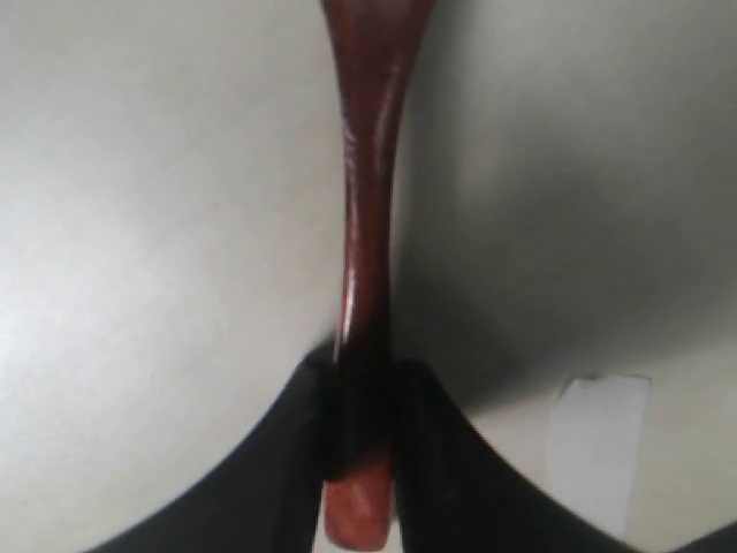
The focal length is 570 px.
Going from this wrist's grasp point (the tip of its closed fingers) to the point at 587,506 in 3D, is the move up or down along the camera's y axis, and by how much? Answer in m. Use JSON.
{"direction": "down", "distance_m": 0.028}

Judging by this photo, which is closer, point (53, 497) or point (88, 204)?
point (88, 204)

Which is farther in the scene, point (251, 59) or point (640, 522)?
point (640, 522)

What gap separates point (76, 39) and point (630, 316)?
0.375 feet

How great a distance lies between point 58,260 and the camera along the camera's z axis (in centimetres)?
11.5

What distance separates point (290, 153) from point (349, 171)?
1.4 cm

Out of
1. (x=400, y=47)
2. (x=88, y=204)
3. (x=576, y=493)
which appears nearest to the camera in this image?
(x=400, y=47)

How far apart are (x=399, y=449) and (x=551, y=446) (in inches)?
1.67

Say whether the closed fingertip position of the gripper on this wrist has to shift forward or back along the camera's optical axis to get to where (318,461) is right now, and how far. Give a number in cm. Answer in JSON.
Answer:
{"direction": "back", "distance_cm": 2.5}

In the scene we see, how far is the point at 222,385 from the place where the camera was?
0.126m

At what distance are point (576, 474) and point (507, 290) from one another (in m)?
0.051

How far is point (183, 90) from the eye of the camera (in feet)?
0.330

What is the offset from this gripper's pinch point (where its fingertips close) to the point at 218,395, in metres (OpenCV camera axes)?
(-0.033, 0.000, 0.007)

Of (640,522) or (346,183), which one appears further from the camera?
(640,522)

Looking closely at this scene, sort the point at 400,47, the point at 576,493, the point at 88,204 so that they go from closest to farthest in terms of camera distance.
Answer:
the point at 400,47 → the point at 88,204 → the point at 576,493

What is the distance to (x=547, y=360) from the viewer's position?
11.9cm

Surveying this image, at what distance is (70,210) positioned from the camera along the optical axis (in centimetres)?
11.1

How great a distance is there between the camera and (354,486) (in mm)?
113

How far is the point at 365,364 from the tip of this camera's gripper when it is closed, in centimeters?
1.9

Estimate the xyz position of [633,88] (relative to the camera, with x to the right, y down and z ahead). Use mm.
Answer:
(45, -28, 96)

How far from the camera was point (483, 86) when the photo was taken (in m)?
0.098

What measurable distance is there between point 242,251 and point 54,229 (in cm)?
3.7

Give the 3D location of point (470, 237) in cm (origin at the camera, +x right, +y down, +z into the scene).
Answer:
(2.0, -0.3, 10.9)

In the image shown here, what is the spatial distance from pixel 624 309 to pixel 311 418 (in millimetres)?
66

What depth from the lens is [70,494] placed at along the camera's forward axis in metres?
0.142

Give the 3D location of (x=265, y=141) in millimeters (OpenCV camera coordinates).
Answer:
(-19, -20, 103)

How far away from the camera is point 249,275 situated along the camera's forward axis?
0.115 m
